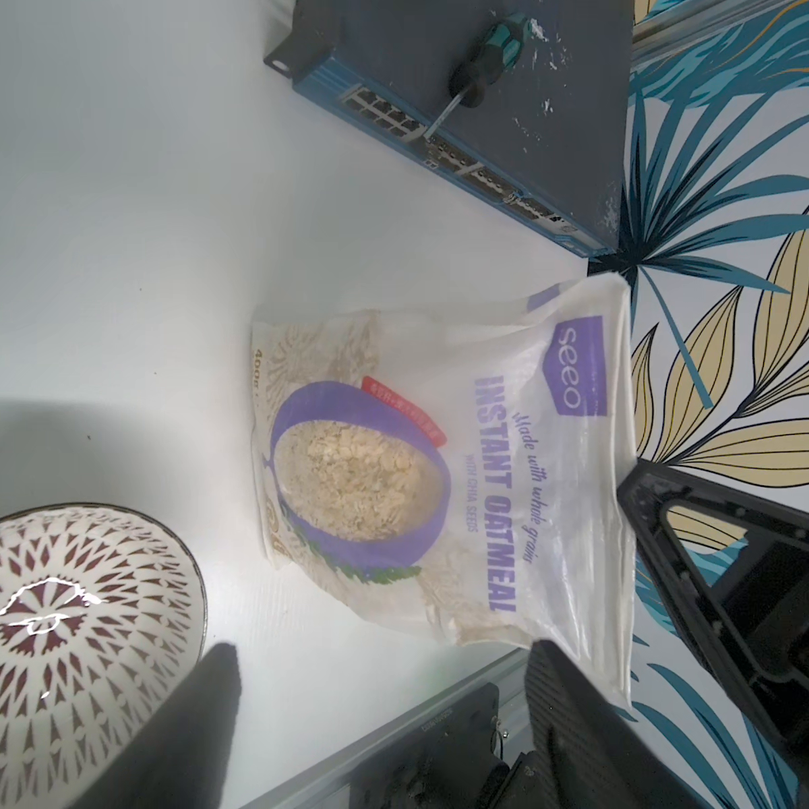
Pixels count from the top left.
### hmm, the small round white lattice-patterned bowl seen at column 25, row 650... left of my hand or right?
For the small round white lattice-patterned bowl seen at column 25, row 650, it's left.

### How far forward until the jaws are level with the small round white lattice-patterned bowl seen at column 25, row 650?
Estimated 0.071 metres.

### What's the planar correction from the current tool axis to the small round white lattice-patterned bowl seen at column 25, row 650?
In the tool frame, pointing the fingers straight at the small round white lattice-patterned bowl seen at column 25, row 650 calls for a shift of 0.158 metres left and 0.095 metres down.

